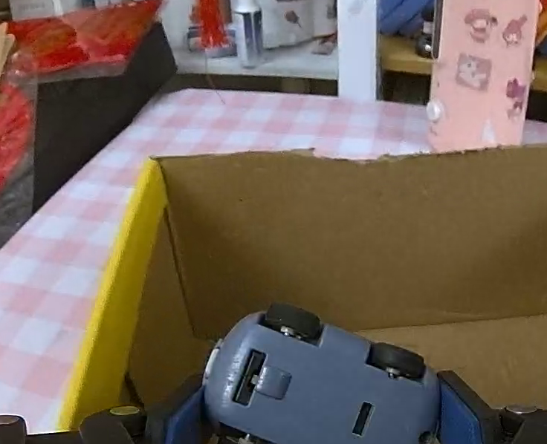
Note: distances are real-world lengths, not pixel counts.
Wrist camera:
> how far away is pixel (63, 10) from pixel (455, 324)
It comes to 64.8 centimeters.
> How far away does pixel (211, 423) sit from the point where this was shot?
It's roughly 12.8 centimeters from the lens.
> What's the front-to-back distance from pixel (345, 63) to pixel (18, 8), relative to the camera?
The gap is 18.4 centimeters.
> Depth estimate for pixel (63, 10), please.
68.1 centimeters or so.
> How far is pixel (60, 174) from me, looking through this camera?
About 48.6 centimeters.
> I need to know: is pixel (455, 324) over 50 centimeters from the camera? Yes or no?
No.
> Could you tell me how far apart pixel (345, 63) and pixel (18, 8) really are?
Close to 51.8 centimeters.
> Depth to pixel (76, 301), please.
I'd estimate 34.0 centimeters.
